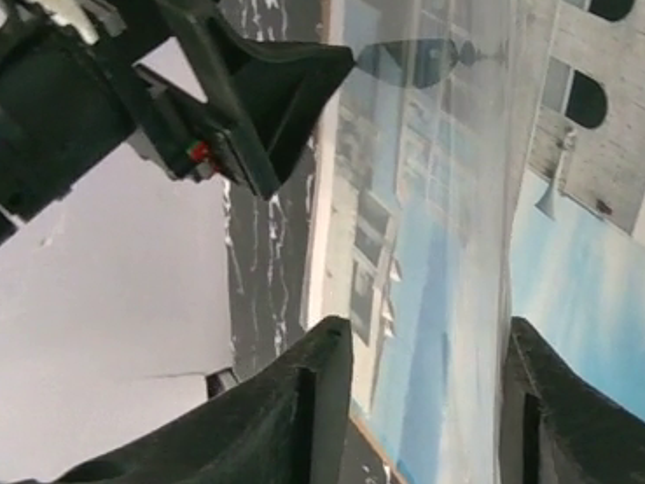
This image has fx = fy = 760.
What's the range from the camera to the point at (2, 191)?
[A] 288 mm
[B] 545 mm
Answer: A
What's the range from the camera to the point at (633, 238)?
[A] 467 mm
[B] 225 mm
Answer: B
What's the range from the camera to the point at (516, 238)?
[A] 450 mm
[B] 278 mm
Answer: B
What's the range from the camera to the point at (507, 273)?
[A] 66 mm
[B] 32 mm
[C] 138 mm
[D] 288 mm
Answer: D
